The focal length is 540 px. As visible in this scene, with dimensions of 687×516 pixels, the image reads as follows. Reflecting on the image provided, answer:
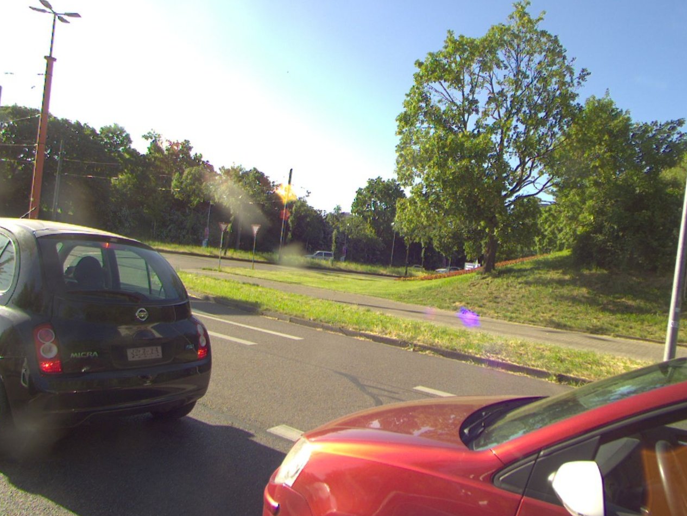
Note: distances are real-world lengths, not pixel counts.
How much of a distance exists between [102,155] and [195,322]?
69915mm

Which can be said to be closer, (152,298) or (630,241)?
(152,298)

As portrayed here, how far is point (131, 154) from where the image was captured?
75193 mm

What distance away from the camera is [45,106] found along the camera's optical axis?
1174 inches

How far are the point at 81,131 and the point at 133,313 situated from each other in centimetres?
7168

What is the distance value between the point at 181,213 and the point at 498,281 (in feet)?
199

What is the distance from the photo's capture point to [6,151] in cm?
6427

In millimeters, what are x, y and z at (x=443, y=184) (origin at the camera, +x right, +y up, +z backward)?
(3729, 2628, -19934)

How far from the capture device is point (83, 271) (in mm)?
4677

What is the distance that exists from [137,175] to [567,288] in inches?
2582

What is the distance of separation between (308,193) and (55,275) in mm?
59775

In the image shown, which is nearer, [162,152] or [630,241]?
[630,241]

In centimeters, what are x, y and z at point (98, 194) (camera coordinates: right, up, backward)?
(-2943, 724, -6514)

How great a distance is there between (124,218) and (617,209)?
64.4m

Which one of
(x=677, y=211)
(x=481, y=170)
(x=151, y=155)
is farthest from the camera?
(x=151, y=155)

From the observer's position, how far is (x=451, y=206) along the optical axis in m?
20.2

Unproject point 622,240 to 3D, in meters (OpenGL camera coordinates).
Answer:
(10.75, 0.65, -20.47)

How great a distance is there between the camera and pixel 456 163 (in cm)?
2042

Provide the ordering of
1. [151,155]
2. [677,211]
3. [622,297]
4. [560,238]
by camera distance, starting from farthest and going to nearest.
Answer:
[151,155] > [560,238] > [677,211] > [622,297]

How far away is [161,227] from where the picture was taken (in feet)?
242

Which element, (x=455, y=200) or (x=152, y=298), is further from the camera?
(x=455, y=200)

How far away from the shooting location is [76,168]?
207 ft

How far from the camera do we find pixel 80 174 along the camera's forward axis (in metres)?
63.5
